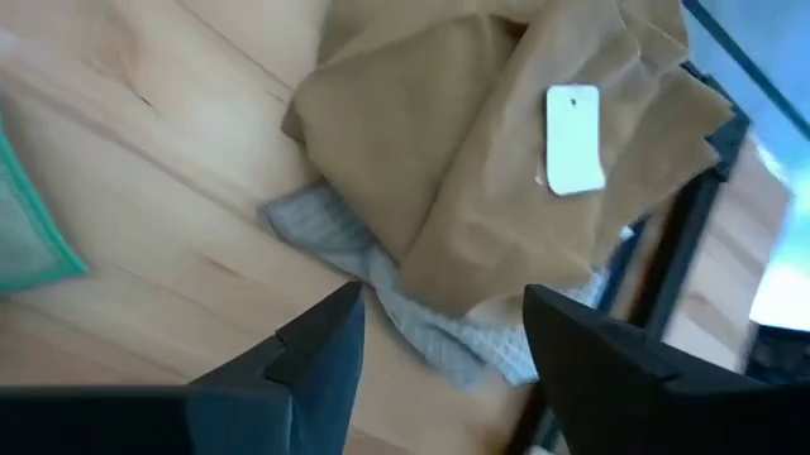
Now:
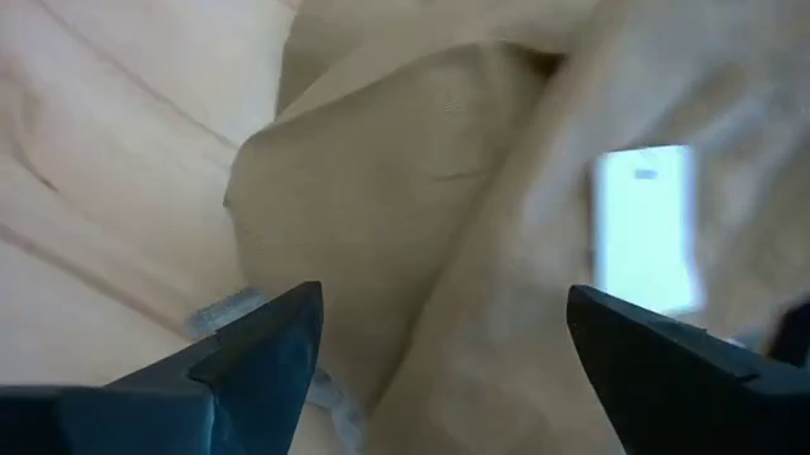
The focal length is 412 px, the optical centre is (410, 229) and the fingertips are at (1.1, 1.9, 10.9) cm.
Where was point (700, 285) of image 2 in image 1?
[605, 178]
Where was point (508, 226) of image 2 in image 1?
[493, 131]
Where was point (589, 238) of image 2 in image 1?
[540, 135]
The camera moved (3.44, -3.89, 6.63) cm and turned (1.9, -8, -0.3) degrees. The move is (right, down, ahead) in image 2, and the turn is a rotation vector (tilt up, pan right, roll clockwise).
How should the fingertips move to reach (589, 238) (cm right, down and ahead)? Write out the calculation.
Same point in image 1: (540, 135)
Lens distortion: small
Corrected for the turn = (540, 135) rotated by (-1.9, 8, 0.3) degrees = (606, 145)
Parallax in y = 145 − 238 = -93 px
Pixels from centre = 145 − 229 = -84 px
Depth = (focal length × move down − pixels from centre × move ahead) ÷ parallax = (412 × (-3.89) − (-84) × 6.63) ÷ (-93) = (-1602.68 − (-556.92)) ÷ (-93) = -1045.76 ÷ (-93) = 11.2 cm
Right of the camera = (x − centre x) × depth ÷ focal length = (589 − 410) × 11.2 ÷ 412 = 4.9 cm
Down from the camera = (y − centre y) × depth ÷ focal length = (238 − 229) × 11.2 ÷ 412 = 0.2 cm
Offset = (right, down, depth) − fingertips = (4.9, 0.2, 11.2) − (1.1, 1.9, 10.9) = (3.8, -1.7, 0.3) cm
Would the fingertips close on that exact spot? maybe
